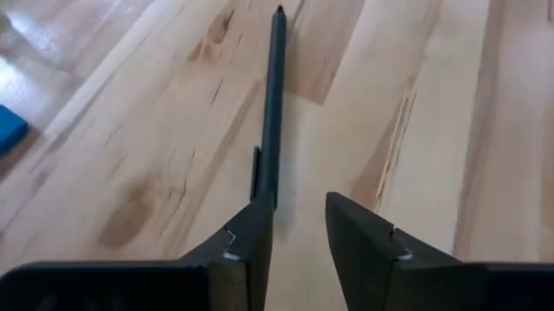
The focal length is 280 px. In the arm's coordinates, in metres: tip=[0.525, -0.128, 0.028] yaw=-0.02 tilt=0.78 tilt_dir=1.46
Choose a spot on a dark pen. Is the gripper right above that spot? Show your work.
Dark pen: pixel (273, 103)
Where the gripper would land: (294, 222)
Gap right in the image ≈ -0.011 m
Gap up in the image ≈ 0.066 m
Image right, in the arm's axes = (cos(yaw), sin(yaw)) = (cos(-0.02), sin(-0.02)) = (1.000, -0.020)
Image up, in the arm's axes = (-sin(yaw), cos(yaw)) = (0.020, 1.000)
Move = gap right × image right + gap up × image up = -0.011 × (1.000, -0.020) + 0.066 × (0.020, 1.000) = (-0.010, 0.066) m
Goal = tip + move = (0.525, -0.128) + (-0.010, 0.066) = (0.515, -0.062) m
Distance to move = √((-0.010)² + 0.066²) = 0.067 m
Lined up (within 0.02 m)? 0.067 ≥ 0.02, so no
